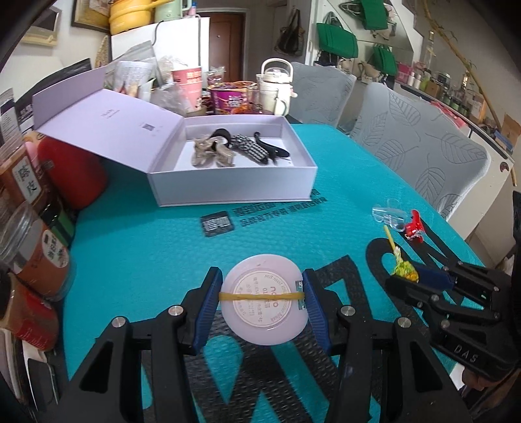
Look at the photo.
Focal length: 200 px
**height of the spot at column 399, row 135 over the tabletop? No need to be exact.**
It's 6 centimeters up.

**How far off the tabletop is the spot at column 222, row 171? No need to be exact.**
It's 5 centimeters up.

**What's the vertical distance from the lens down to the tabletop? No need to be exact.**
It's 18 centimeters up.

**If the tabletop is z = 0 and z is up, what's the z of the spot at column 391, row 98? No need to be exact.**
Its height is 15 centimeters.

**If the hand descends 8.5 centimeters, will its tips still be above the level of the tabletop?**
No.

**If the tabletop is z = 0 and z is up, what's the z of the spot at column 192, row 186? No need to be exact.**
It's 3 centimeters up.

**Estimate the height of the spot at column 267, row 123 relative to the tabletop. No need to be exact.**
Its height is 4 centimeters.

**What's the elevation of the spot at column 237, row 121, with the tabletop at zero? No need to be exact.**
It's 4 centimeters up.

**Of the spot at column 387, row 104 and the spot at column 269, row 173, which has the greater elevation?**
It's the spot at column 387, row 104.

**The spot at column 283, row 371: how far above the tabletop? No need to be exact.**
It's 0 centimeters up.

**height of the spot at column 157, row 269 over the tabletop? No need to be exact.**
It's 0 centimeters up.

